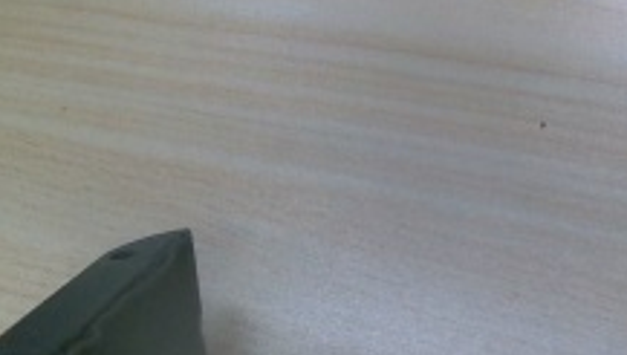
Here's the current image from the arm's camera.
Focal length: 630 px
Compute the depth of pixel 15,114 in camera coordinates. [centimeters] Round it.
around 14 cm
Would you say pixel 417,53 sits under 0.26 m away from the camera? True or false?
true
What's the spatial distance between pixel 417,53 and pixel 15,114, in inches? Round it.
around 3 in
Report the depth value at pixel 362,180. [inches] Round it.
around 5 in
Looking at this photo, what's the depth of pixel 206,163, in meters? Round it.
around 0.13 m
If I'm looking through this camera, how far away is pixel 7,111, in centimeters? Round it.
around 14 cm
